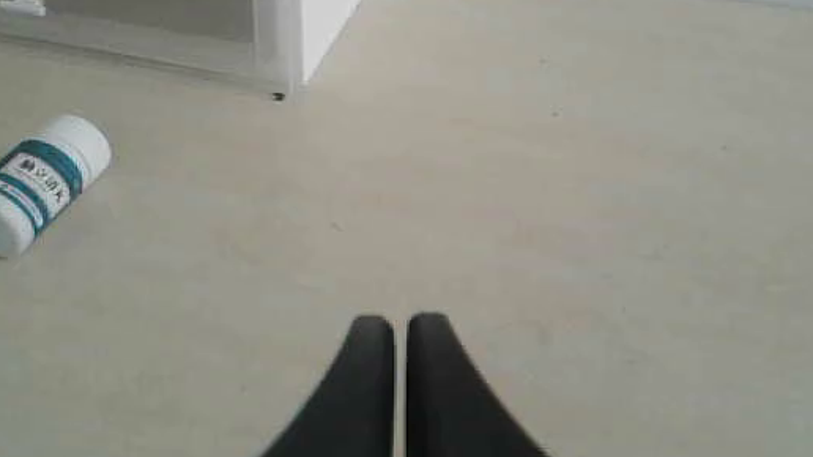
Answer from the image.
Question: Please say whether the bottle located at (x=52, y=166) lies to the right of the robot's hand. (Y/N)
Answer: N

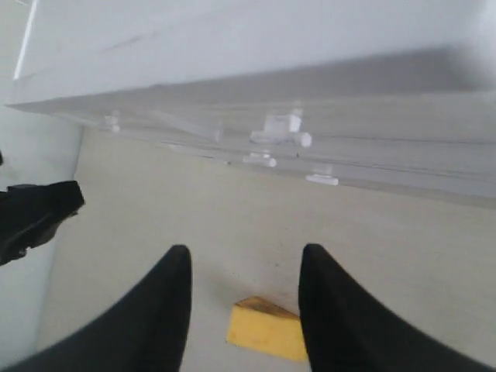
Question: Please say whether the yellow sponge located at (x=262, y=327) lies to the right of the robot's hand. (Y/N)
Answer: Y

